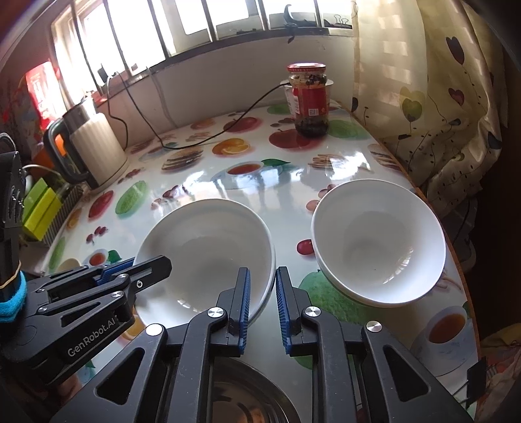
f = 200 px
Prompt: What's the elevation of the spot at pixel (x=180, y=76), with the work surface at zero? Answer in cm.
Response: ~15.4 cm

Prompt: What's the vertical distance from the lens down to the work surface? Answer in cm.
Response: ~17.4 cm

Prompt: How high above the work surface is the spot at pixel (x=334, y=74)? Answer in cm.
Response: ~8.0 cm

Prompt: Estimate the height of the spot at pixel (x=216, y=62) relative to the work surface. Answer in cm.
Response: ~16.0 cm

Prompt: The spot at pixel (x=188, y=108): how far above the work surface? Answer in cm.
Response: ~4.8 cm

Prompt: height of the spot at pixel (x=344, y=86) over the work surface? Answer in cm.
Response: ~4.3 cm

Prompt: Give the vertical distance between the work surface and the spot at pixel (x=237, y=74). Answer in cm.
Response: ~11.0 cm

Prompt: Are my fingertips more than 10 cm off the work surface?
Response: no

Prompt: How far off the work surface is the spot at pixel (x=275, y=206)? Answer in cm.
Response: ~0.0 cm

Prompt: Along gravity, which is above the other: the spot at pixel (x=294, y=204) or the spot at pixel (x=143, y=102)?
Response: the spot at pixel (x=143, y=102)

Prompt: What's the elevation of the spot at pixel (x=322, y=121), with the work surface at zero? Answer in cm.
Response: ~3.0 cm

